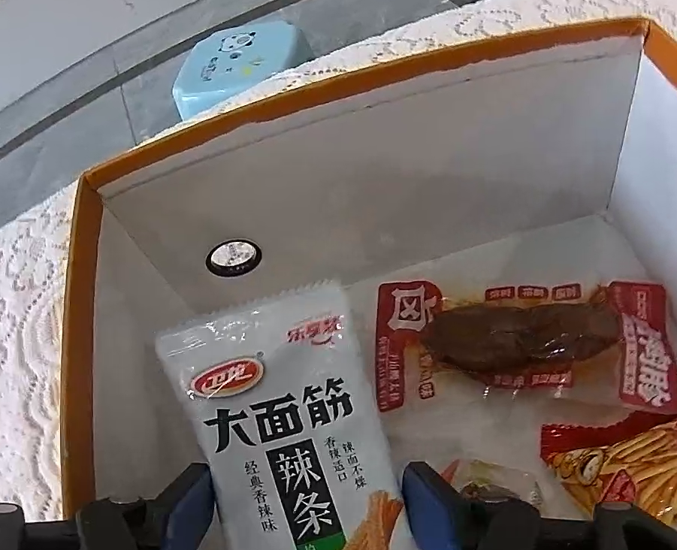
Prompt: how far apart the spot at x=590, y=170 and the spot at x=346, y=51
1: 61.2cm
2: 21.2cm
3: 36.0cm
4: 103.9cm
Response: 2

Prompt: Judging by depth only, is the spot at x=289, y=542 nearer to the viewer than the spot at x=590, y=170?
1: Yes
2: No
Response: 1

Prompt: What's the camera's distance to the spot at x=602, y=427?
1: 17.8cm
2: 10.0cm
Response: 1

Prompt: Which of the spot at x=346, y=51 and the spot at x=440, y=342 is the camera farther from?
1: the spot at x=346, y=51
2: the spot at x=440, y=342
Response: 1

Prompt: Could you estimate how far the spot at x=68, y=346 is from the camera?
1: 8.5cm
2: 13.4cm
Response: 2

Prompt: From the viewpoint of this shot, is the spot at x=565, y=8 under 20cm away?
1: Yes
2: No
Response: 2

